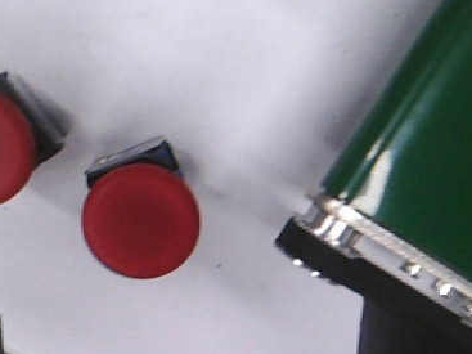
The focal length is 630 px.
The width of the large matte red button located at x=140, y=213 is 4cm.
